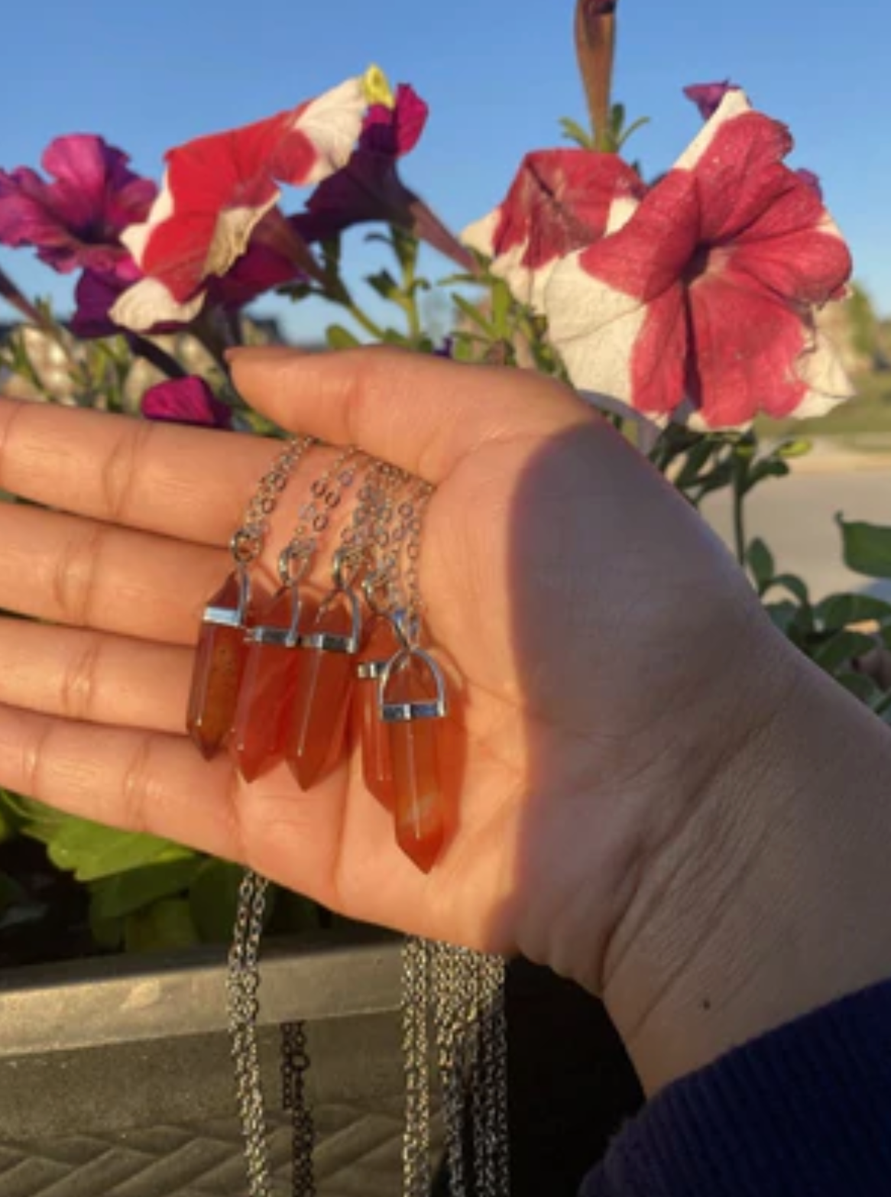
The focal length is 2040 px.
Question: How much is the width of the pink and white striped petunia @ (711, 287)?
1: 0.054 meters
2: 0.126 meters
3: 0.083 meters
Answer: 1

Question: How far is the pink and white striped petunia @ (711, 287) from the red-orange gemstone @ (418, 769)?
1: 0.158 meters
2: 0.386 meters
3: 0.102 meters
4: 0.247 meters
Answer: 3

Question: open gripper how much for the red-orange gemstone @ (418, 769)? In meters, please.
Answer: 0.007 meters

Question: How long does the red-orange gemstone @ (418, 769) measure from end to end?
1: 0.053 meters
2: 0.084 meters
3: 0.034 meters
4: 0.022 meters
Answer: 3

